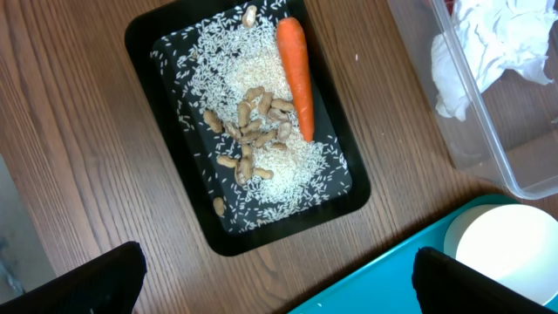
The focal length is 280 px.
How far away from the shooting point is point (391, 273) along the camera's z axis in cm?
34.6

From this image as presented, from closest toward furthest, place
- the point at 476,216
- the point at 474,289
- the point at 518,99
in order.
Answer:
1. the point at 474,289
2. the point at 476,216
3. the point at 518,99

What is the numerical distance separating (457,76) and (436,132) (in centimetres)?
9.3

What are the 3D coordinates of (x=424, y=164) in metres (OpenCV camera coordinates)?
(0.172, 0.008, 0.337)

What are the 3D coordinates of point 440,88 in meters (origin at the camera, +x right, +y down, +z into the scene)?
(0.165, -0.071, 0.288)

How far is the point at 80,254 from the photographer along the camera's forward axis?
34.6 cm

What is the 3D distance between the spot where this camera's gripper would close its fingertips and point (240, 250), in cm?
24.1

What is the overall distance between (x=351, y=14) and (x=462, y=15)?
11.1 cm

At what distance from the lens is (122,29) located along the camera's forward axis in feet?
1.06

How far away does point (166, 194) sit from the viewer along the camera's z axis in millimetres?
341

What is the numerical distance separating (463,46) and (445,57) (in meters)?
0.04

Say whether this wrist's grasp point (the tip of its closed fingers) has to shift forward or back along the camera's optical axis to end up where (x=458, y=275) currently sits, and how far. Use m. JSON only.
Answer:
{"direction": "back", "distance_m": 0.022}

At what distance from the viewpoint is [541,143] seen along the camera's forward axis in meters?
0.33

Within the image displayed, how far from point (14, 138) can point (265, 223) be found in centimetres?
31.8

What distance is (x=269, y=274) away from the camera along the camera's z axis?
13.73 inches

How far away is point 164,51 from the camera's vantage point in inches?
12.81

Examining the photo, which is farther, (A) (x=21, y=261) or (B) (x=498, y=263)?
(A) (x=21, y=261)

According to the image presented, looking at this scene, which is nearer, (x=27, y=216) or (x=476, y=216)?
(x=476, y=216)

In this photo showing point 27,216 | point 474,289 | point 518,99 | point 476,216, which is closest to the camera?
point 474,289

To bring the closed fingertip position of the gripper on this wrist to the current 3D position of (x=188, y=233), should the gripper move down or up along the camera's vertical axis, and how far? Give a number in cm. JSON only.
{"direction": "down", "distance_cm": 5.8}

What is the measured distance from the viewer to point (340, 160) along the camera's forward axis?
33.4cm

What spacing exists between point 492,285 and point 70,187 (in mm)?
409

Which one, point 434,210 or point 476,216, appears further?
point 434,210

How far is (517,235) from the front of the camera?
29.6 cm

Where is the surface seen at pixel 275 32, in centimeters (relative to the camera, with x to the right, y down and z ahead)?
(-0.6, -14.2, 32.0)

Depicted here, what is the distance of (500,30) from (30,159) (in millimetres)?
539

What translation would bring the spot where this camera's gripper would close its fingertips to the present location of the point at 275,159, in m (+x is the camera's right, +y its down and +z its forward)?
(-0.005, -0.032, 0.234)
